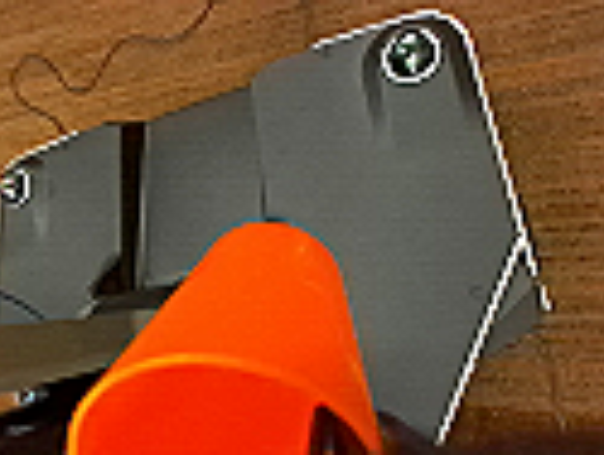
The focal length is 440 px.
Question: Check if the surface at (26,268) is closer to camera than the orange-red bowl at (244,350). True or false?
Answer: False

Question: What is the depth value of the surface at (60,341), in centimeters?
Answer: Roughly 22.1 centimeters.

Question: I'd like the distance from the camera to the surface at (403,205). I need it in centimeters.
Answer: About 40.9 centimeters from the camera.

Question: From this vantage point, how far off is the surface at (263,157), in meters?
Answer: Somewhere near 0.469 meters.

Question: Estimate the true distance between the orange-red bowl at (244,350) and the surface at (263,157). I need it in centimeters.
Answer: Around 39.2 centimeters, point to point.

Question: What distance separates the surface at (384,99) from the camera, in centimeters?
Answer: 43.4 centimeters or so.

